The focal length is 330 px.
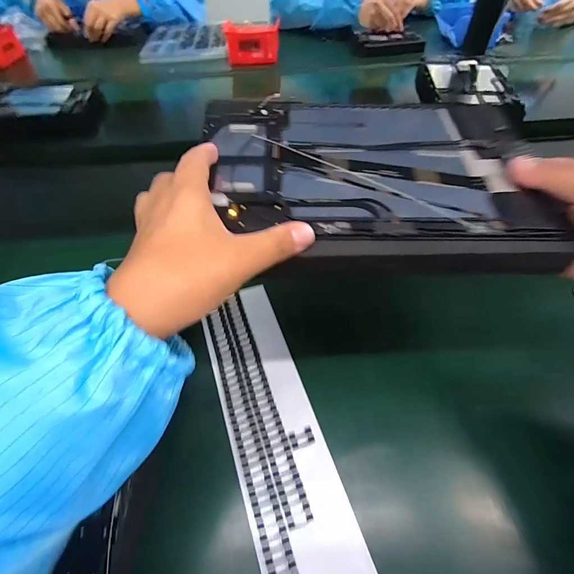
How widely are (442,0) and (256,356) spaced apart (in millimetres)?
1160

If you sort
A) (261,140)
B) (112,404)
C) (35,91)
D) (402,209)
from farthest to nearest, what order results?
(35,91) > (261,140) > (402,209) > (112,404)

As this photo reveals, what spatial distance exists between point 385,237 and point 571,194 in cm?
11.5

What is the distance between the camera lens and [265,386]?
1.001 ft

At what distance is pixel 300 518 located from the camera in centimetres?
24.4

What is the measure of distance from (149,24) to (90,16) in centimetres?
15.8

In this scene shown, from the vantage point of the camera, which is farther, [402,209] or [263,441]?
[263,441]

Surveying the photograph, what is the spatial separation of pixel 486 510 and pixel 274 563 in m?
0.167

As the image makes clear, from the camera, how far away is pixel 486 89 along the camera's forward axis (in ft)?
2.131

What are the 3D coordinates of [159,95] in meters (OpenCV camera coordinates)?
(-0.480, -0.718, 1.253)

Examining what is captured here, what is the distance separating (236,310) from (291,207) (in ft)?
0.568

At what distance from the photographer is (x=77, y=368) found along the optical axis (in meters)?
0.120

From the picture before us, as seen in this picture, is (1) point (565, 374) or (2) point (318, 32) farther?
(2) point (318, 32)

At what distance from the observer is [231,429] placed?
11.13 inches

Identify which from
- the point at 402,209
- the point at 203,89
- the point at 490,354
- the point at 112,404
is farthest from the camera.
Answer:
the point at 203,89

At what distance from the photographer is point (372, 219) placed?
203 millimetres

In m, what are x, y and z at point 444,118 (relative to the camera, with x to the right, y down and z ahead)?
(0.130, -0.139, 0.275)

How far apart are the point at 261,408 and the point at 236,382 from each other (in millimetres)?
34

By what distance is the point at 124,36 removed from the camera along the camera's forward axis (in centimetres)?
96.4

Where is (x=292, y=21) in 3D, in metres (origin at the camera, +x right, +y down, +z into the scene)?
(0.016, -0.707, 0.889)

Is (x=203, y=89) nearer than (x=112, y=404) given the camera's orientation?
No

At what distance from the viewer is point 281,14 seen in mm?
889

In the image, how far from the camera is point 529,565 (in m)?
0.240
